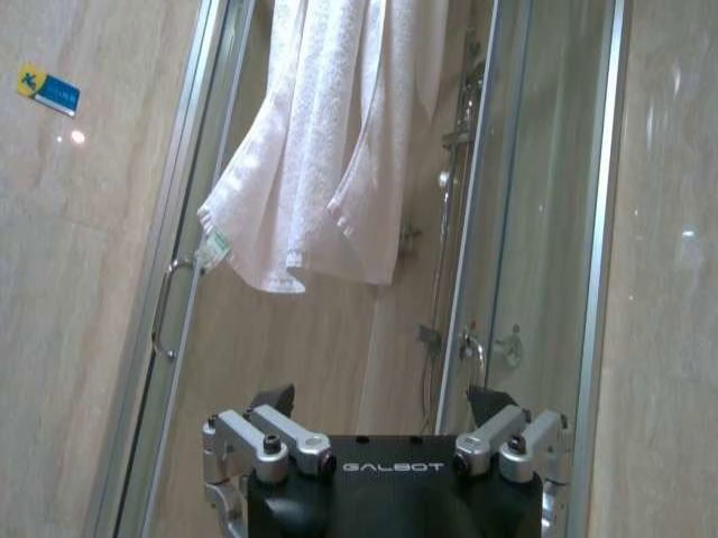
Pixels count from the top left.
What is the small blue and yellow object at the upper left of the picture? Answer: A sticker or label on the wall
distance from pixel (215, 82) to the hanging towel at (315, 147), in mm? Answer: roughly 438 mm
How far from the camera would you say pixel (104, 271) is, in mm? Answer: roughly 1016 mm
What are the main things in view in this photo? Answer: Towel, glass shower doors, door handles, shower fittings, wall sticker, gripper
does pixel (215, 82) sit further than 2000 mm away from the lens Answer: no
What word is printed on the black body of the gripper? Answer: GALBOT
Checking: how far is the hanging towel at (315, 147) from my camera right now, in mm? Answer: roughly 501 mm
